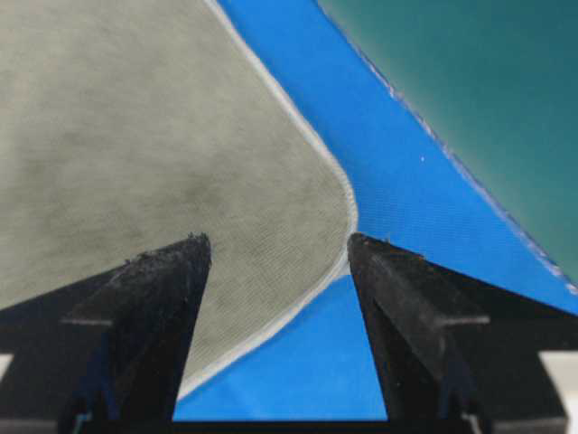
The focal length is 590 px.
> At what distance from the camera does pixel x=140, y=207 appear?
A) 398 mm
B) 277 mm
B
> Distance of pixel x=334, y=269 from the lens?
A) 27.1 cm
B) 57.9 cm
A
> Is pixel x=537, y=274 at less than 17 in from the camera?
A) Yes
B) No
A
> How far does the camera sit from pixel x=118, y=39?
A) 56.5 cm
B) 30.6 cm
B
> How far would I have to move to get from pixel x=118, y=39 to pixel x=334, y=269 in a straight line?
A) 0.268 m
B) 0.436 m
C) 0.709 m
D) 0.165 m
D
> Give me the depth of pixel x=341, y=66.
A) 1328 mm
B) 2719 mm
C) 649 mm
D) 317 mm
D
